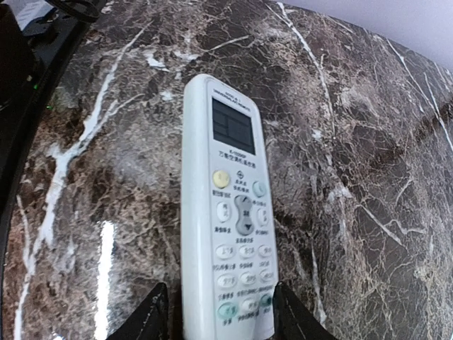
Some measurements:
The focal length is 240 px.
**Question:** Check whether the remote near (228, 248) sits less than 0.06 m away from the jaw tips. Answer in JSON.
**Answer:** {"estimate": true}

